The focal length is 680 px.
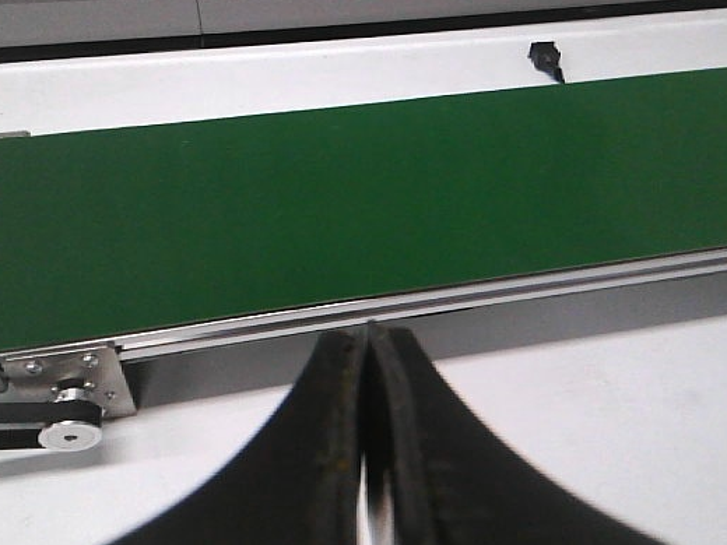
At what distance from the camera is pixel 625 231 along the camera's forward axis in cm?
37.4

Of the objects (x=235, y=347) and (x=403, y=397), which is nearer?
(x=403, y=397)

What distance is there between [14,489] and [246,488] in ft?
1.079

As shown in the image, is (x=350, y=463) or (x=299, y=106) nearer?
(x=350, y=463)

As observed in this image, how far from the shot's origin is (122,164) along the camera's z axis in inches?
15.43

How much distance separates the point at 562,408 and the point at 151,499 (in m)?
0.220

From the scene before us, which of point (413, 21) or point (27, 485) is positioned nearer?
point (27, 485)

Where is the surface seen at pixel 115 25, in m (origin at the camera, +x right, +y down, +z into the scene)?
(-0.204, -0.203, 0.553)

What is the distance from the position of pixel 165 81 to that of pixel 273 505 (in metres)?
0.532

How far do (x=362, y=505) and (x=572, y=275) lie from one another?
0.159 meters

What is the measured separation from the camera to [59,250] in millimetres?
353

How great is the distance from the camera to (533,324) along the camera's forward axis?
42.1 centimetres

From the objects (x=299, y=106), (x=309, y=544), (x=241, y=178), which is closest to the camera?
(x=309, y=544)

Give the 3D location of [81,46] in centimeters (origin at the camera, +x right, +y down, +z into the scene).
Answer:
(-23.5, -18.9, 56.3)

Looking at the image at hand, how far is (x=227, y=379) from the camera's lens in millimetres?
390

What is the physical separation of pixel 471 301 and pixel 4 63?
440 millimetres

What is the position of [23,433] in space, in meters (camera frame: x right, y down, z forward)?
(-0.157, 0.074, 0.326)

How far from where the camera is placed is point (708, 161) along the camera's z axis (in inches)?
16.18

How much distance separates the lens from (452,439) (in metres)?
0.083

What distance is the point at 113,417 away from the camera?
0.369 metres

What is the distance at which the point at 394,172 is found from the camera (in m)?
0.396

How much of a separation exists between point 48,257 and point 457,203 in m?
0.217

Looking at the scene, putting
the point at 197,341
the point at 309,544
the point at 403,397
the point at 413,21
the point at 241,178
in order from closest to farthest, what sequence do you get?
the point at 309,544 < the point at 403,397 < the point at 197,341 < the point at 241,178 < the point at 413,21
